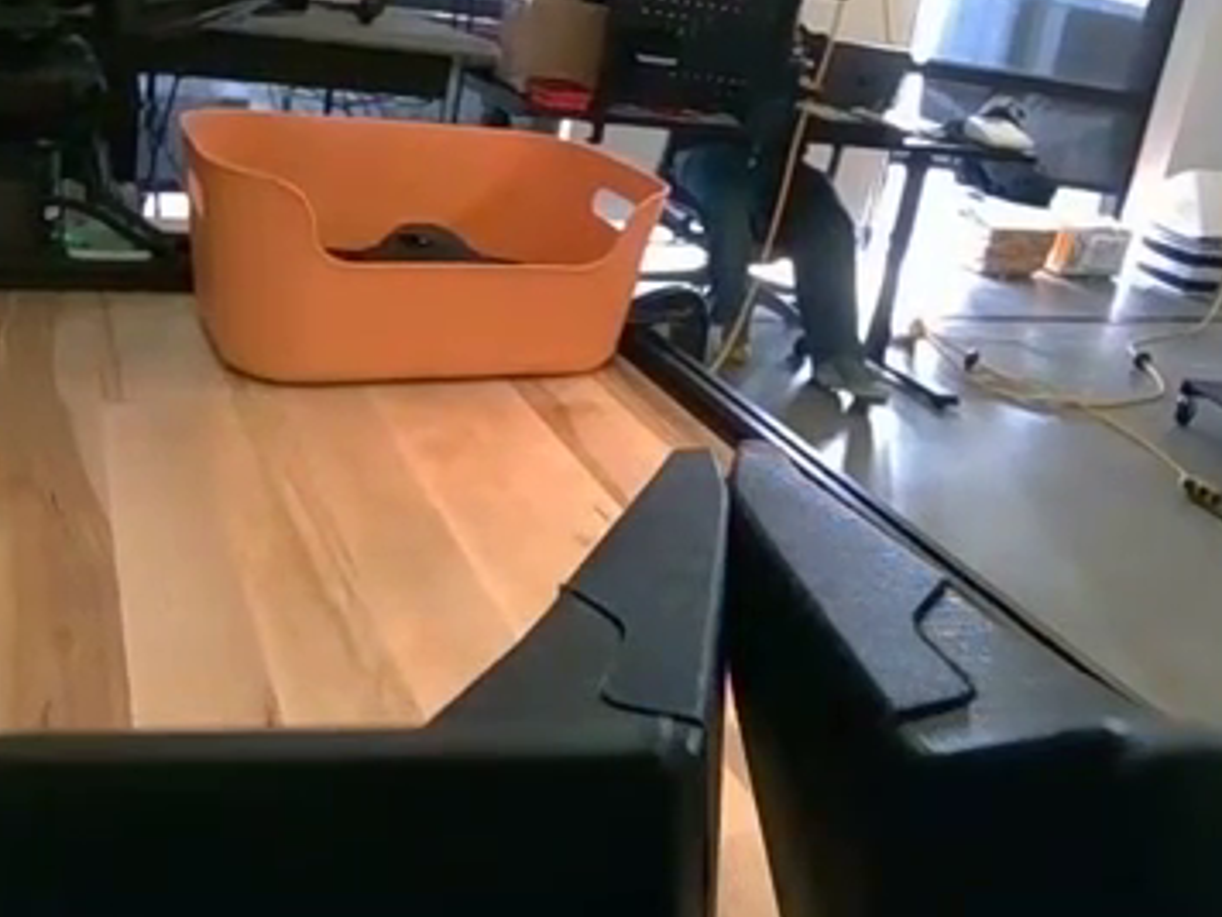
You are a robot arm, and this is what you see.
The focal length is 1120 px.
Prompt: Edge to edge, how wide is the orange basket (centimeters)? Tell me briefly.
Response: Best guess: 24.8 cm.

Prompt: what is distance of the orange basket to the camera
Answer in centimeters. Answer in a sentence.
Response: I'd estimate 62.4 cm.

